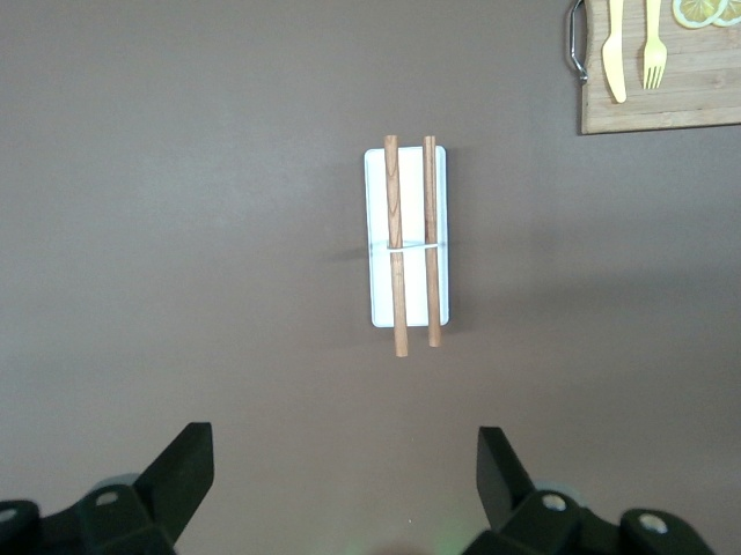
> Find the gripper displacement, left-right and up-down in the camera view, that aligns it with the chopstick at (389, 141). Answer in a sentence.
Centering the claw on the chopstick at (389, 141) means moving it 2.6 cm to the right and 18.2 cm up.
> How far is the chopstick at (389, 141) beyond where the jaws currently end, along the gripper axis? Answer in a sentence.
The fingertips would come level with the chopstick at (389, 141) after a forward move of 32.3 cm.
